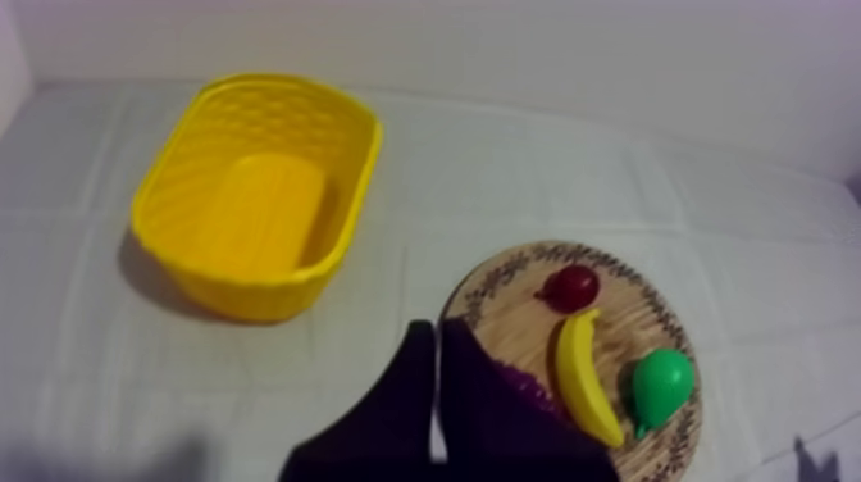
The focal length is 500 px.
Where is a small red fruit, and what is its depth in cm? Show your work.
Pixel: (572, 285)
Edges: (552, 307), (590, 269)
Size in the image = sqrt((590 - 552)**2 + (307 - 269)**2) = 54 px
True size ~ 5.9 cm
Distance = focal length * true size / size in the image = 500 * 5.9 / 54 = 54.6 cm
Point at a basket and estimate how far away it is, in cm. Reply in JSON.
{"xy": [246, 208], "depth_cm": 50.4}
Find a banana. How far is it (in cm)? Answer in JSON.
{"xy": [587, 404], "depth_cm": 44.7}
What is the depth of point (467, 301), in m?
0.505
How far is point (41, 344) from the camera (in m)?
0.366
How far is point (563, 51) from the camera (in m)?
0.631
